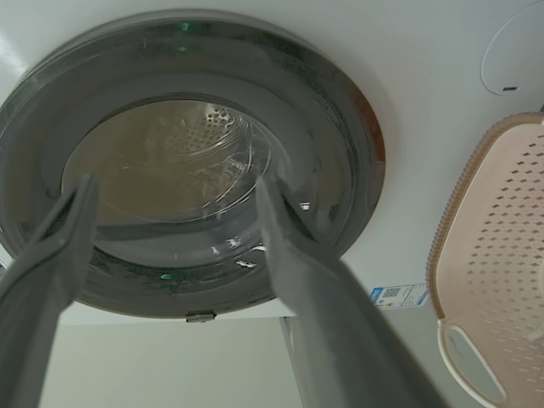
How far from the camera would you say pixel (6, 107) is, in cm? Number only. 34
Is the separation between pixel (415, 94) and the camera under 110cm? Yes.
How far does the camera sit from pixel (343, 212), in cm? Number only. 56
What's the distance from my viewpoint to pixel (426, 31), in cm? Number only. 46
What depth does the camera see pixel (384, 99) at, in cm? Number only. 50
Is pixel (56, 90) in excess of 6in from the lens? Yes.
